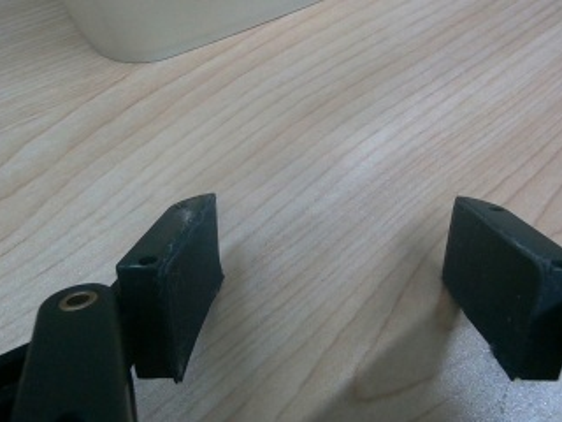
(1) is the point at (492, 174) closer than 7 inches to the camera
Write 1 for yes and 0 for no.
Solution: 1
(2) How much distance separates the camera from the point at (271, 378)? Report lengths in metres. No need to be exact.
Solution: That's 0.09 metres.
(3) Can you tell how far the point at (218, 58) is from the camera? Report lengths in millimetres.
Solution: Depth: 147 millimetres.
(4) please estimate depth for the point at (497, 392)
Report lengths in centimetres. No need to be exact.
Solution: 9 centimetres, roughly.
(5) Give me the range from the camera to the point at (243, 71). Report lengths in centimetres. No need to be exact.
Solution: Somewhere near 14 centimetres.
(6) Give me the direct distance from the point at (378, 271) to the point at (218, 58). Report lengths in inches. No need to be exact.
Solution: That's roughly 4 inches.
